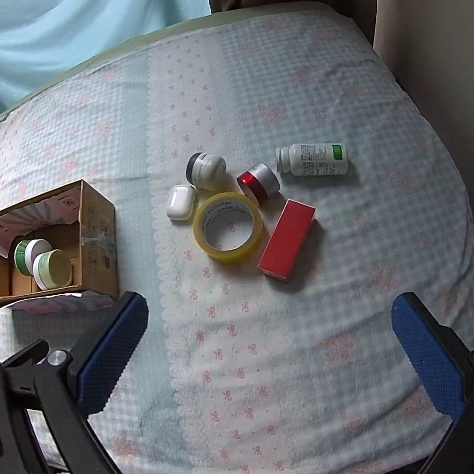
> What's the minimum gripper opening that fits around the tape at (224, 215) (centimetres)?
Around 9.4 centimetres, I'd say.
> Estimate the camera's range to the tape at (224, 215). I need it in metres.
0.433 metres, roughly.
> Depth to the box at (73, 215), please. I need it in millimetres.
427 millimetres from the camera.
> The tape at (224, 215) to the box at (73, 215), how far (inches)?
Looks like 11.0 inches.
